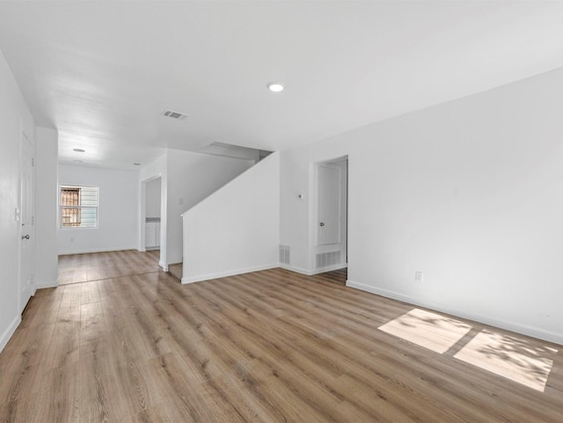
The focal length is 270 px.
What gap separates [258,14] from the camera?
1.81 m

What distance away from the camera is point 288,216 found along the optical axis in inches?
223

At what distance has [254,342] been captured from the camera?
2.53 meters

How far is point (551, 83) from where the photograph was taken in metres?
2.47

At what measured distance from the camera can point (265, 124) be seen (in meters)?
4.06

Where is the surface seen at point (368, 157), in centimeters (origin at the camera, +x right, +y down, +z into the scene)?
(134, -84, 409)

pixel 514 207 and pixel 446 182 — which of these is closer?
pixel 514 207

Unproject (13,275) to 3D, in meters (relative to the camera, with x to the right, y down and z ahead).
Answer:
(-2.72, 0.65, 2.77)

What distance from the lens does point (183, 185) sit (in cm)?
590

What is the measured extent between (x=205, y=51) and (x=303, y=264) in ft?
13.2

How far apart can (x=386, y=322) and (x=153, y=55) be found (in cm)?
345

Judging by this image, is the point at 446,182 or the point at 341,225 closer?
the point at 446,182

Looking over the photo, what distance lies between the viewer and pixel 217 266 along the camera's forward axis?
5.00 metres

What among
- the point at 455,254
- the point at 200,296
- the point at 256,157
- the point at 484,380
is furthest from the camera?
the point at 256,157

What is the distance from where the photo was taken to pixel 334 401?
1.72 meters

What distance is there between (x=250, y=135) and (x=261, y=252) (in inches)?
93.5

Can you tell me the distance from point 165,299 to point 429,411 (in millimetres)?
3319

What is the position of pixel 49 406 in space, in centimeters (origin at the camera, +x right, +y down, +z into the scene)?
(-144, 122, 170)

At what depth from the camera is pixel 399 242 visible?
3689mm

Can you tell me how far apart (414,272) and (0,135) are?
15.0ft

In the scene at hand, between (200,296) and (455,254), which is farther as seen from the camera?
(200,296)

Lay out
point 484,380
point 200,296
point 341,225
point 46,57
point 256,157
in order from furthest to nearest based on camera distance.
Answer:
point 256,157
point 341,225
point 200,296
point 46,57
point 484,380

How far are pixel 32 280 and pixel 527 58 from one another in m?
6.48
